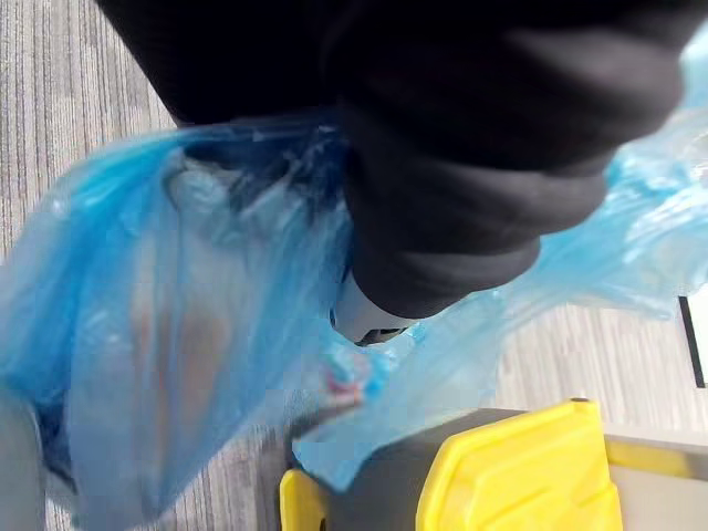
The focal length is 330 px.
> The spot at 23,156 is how far from the camera? (in mm) A rough figure will do.
509
> how far away is the spot at 115,272 from the camera in this shot
(in mm) A rough figure will do.
109
> Distance, the spot at 115,272 to the spot at 237,254? (in mm) A rough figure will do.
42
> Tell me which of the spot at 52,38 and the spot at 480,487 sits nearer to the lens.
spot at 480,487
> What is the depth value of the spot at 237,254? (in mm) A rough figure will do.
102
> How far from the camera would you say the spot at 690,250 is? (in mm) A rough figure will do.
117
